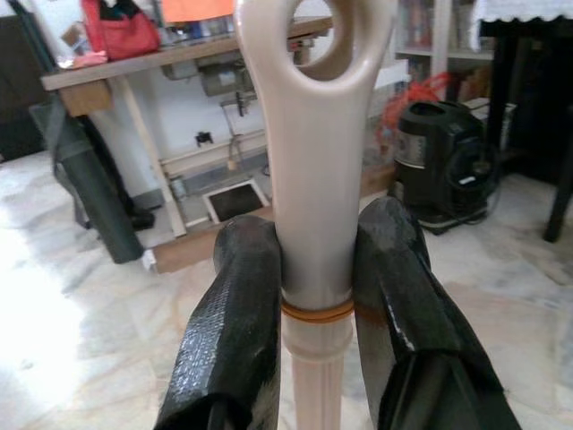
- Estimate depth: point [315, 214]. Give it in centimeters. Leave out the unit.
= 8.1
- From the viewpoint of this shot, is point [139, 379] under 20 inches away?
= Nope
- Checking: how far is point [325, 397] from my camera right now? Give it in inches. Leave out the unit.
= 5.0
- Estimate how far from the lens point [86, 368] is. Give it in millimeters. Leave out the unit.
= 1049
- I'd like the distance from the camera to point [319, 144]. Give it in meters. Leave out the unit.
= 0.071
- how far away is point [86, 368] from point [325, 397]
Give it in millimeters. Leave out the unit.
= 1165
